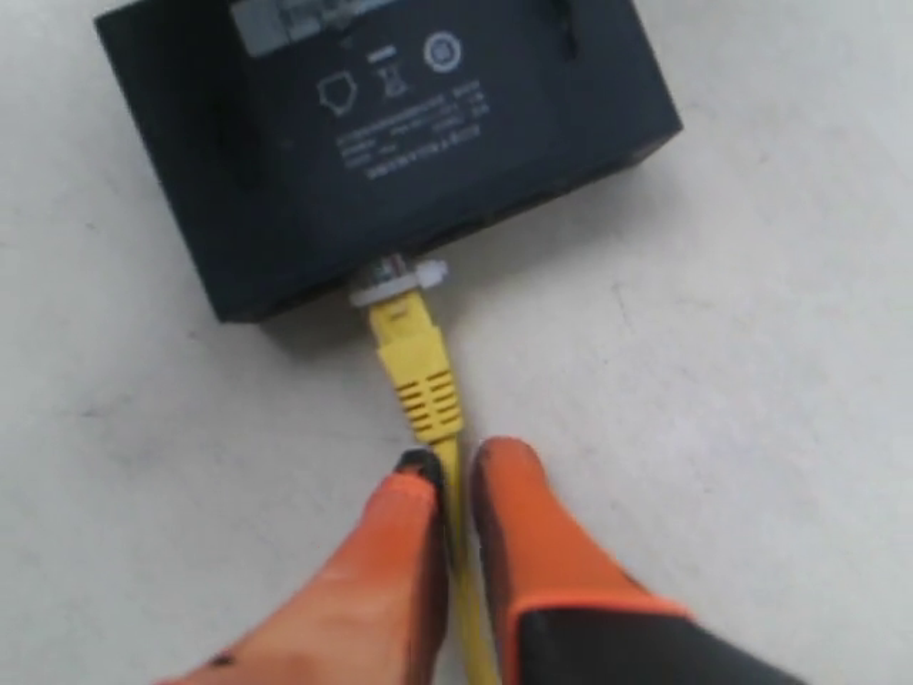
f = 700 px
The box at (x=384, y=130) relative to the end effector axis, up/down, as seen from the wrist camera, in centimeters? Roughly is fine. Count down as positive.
-6
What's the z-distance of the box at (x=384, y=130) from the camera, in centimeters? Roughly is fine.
11
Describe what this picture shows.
A gripper with orange and black fingers is around a yellow cable whose plug is at a black box with printed labels, on a pale, lightly marked surface.
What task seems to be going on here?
The gripper seems to be plugging in or unplugging a yellow network cable.
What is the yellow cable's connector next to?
The yellow cable's connector is right next to the edge of the black box, at a port with a white collar.
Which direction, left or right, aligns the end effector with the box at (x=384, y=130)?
left
